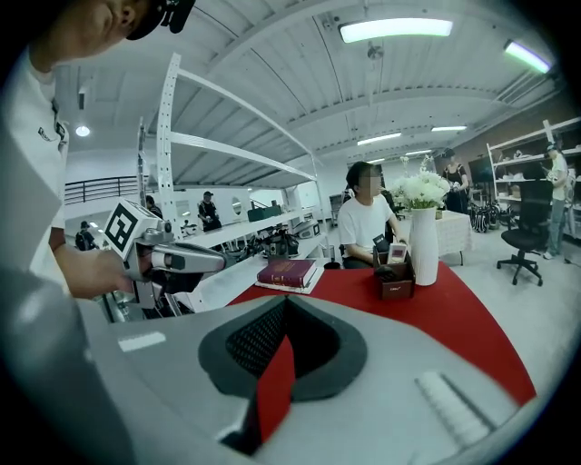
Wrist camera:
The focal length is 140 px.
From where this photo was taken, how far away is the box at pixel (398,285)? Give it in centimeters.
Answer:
30.3 cm
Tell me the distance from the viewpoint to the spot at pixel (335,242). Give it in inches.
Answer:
145.4 in
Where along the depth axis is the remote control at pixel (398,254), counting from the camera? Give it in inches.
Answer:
13.6 in
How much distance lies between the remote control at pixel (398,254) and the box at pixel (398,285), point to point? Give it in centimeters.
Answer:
9.3 cm
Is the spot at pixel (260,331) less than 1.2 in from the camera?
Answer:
no
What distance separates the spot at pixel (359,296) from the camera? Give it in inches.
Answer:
14.8 in
